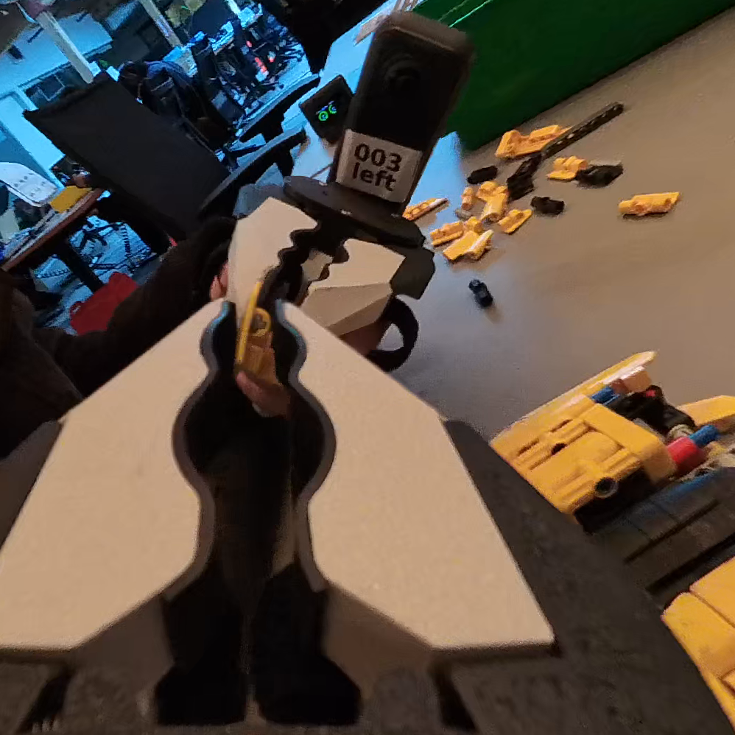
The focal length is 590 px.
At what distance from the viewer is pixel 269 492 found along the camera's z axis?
1.062ft

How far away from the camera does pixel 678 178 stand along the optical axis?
1.189 ft

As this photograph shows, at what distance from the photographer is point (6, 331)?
0.332m

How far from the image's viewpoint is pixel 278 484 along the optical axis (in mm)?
330

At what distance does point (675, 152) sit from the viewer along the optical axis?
38.2 centimetres

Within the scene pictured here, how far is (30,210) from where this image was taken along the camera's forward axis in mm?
3731

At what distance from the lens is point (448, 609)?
0.070 m

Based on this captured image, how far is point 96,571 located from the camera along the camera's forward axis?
66 mm

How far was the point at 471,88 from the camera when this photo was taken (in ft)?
1.674
